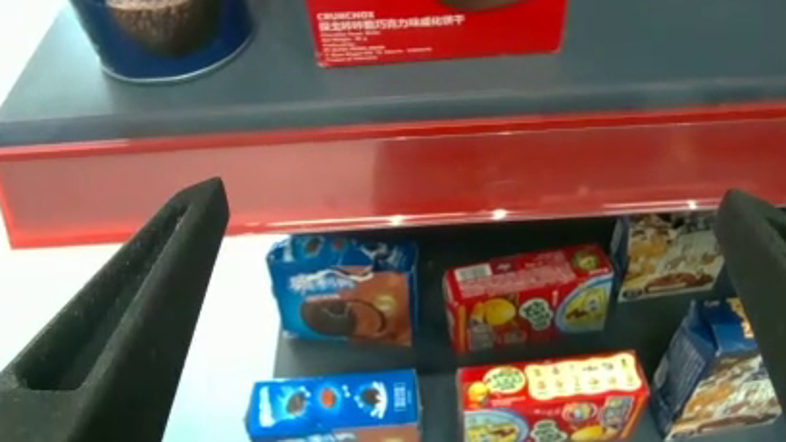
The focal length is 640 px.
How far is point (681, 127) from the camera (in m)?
0.232
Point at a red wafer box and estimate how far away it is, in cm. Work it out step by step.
Pixel: (529, 298)
Endpoints: (446, 311), (611, 286)
Size in the image = √((611 − 446)² + (311 − 286)²) = 167 px
Physical size ≈ 15.3 cm
Distance = focal length × physical size / size in the image = 640 × 15.3 / 167 = 58.6 cm
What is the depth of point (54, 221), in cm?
24.6
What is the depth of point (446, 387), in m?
0.598
